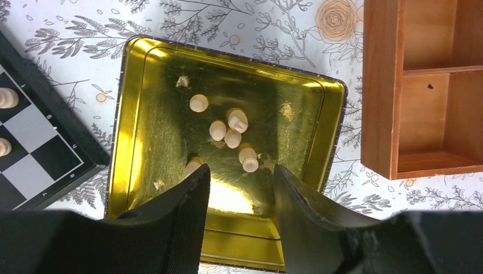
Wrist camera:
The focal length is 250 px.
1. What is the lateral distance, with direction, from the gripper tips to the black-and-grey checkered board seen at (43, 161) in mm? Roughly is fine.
180 to the left
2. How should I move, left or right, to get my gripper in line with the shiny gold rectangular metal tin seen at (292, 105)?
right
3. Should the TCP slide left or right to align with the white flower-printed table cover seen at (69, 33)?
left
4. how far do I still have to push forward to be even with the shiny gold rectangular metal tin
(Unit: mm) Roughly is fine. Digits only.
95
